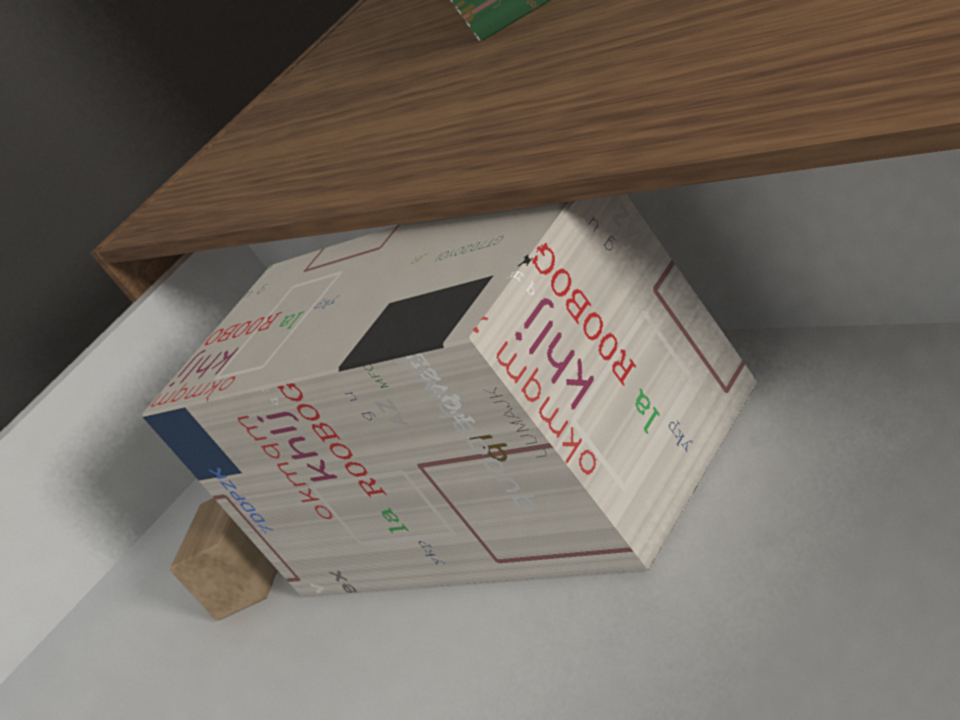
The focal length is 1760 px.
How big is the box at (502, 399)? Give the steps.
True size ≈ 15.4 cm
Edges: (167, 444), (746, 367)
Size in pixels = √((746 − 167)² + (444 − 367)²) = 584 px
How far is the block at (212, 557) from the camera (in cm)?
53.9
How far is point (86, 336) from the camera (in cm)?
83.1
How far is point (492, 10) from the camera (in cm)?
51.2
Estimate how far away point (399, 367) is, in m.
0.389
